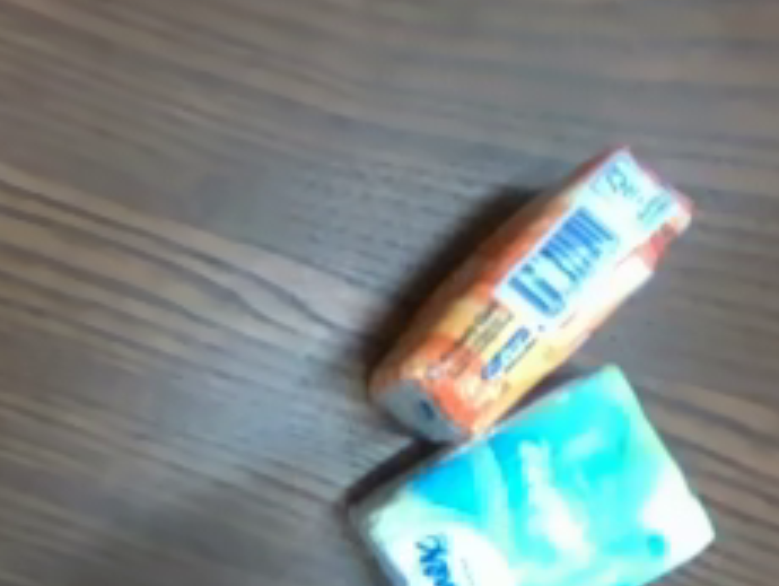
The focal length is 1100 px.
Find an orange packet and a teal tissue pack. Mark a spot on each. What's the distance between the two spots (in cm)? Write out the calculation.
Orange packet: pixel (530, 299), depth ≈ 24.5 cm
Teal tissue pack: pixel (543, 519), depth ≈ 26.2 cm
Difference across the image ≈ 5.2 cm
Depth difference = 26.2 − 24.5 = 1.7 cm
Total distance = √(difference across the image² + depth difference²) = √(5.2² + 1.7²) = 5.5 cm
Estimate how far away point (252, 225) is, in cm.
28.9
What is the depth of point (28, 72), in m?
0.284
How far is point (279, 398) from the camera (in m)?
0.287
